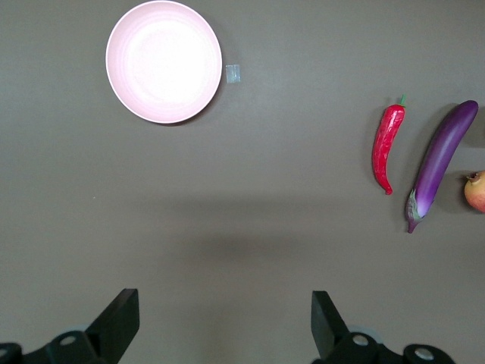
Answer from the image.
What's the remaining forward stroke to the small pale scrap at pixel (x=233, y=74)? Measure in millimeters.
370

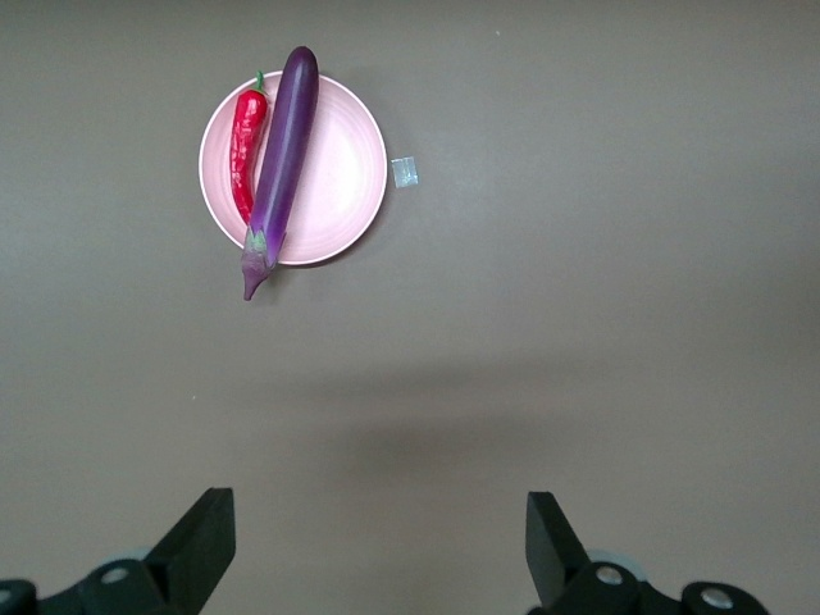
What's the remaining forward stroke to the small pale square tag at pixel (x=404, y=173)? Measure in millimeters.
384

